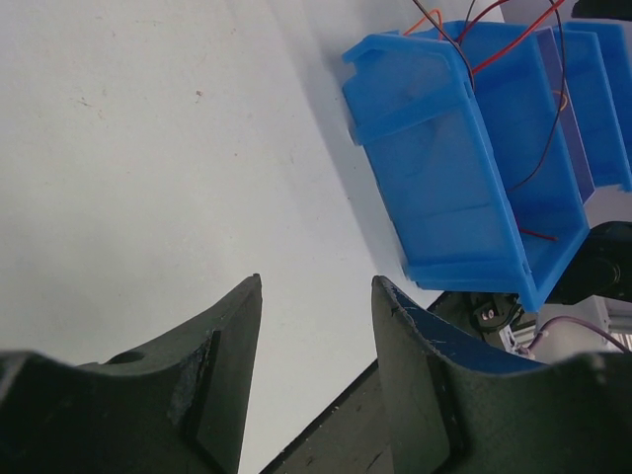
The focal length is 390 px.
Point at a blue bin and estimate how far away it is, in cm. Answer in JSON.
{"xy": [425, 135], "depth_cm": 29.9}
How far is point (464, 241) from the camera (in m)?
0.314
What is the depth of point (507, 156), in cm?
39.5
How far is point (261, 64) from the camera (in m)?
0.293
